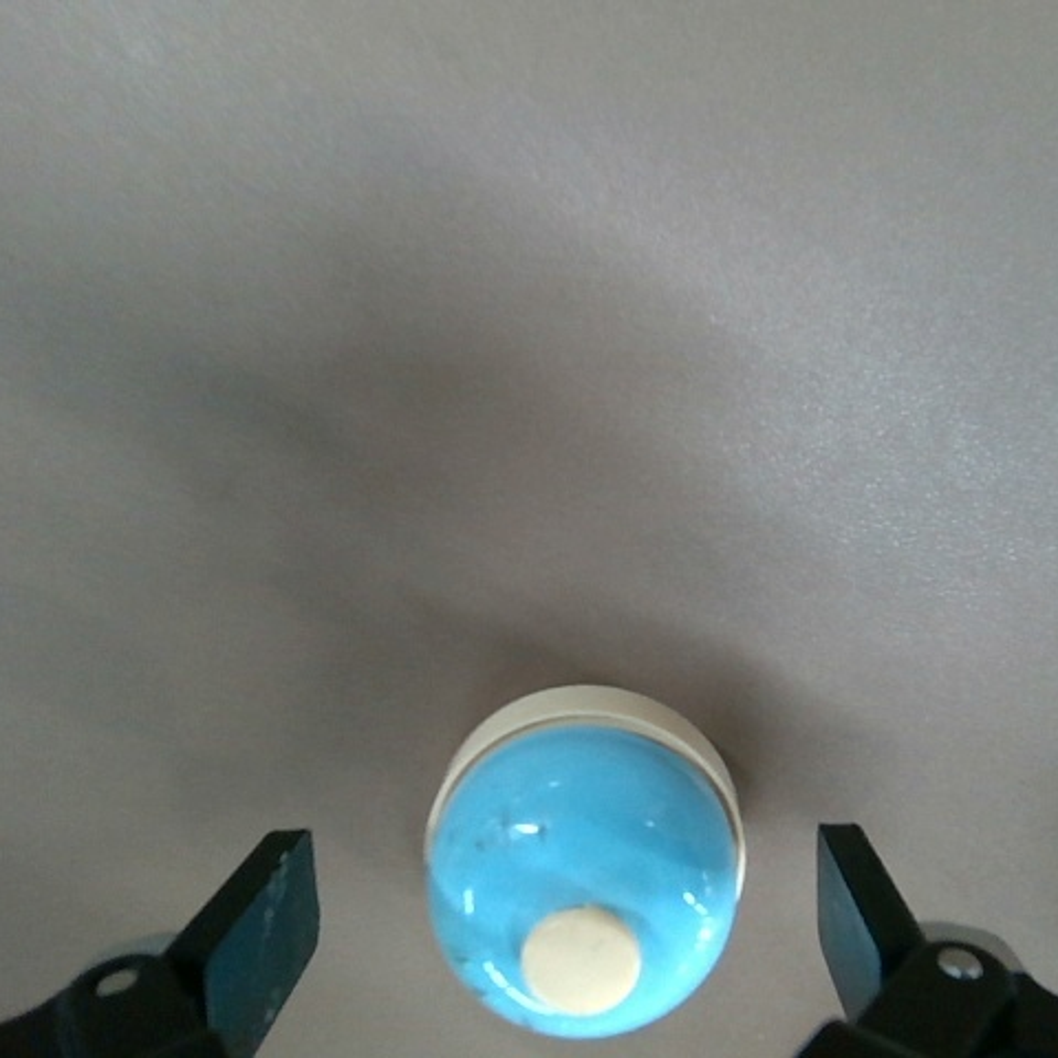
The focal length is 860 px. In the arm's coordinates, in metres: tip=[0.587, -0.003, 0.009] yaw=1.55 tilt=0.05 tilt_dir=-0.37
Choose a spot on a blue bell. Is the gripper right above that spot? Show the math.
Blue bell: at (587, 860)
Going straight down, the gripper lands at: (566, 842)
Gap right in the image ~ 0.005 m
Gap up in the image ~ 0.008 m (measured parallel to the ground, though from here the point appears below the landing spot)
Image right, in the arm's axes = (cos(yaw), sin(yaw)) = (cos(1.55), sin(1.55)) = (0.021, 1.000)
Image up, in the arm's axes = (-sin(yaw), cos(yaw)) = (-1.000, 0.021)
Move = gap right * image right + gap up * image up = 0.005 * (0.021, 1.000) + 0.008 * (-1.000, 0.021) = (-0.008, 0.005) m
Goal = tip + move = (0.587, -0.003) + (-0.008, 0.005) = (0.579, 0.002) m
Distance to move = sqrt((-0.008)**2 + 0.005**2) = 0.009 m
Lined up (within 0.02 m)? 0.009 < 0.02, so yes
